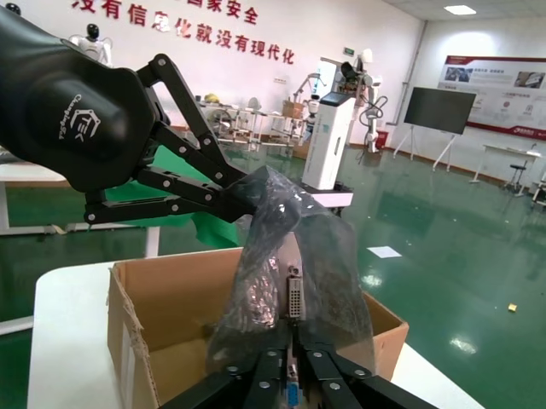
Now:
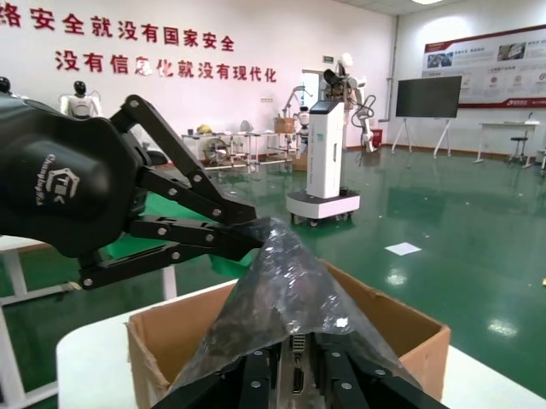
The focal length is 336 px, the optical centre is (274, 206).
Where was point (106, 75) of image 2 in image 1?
[121, 23]
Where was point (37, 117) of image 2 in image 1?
[73, 57]
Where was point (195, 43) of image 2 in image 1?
[219, 8]
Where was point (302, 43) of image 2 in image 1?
[326, 30]
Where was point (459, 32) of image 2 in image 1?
[483, 50]
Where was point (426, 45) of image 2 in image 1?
[448, 57]
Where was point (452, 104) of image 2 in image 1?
[461, 120]
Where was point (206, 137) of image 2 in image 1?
[213, 107]
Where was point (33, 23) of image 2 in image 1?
out of view
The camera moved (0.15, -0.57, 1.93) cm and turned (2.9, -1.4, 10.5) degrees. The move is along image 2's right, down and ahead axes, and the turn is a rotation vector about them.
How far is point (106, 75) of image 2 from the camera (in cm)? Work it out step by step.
In image 1: (121, 23)
Lens distortion: small
Without the rotation = (121, 23) rotated by (-2.9, 1.4, -10.5) degrees = (106, 75)
Parallax in x = 106 - 106 = 0 px, too small to triangulate
Depth by eye ~ 470.7 cm
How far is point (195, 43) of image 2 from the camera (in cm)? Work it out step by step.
In image 1: (219, 8)
Lens distortion: small
Without the rotation = (219, 8) rotated by (-2.9, 1.4, -10.5) degrees = (196, 43)
Parallax in x = 196 - 195 = 1 px, too small to triangulate
Depth by eye ~ 515.2 cm
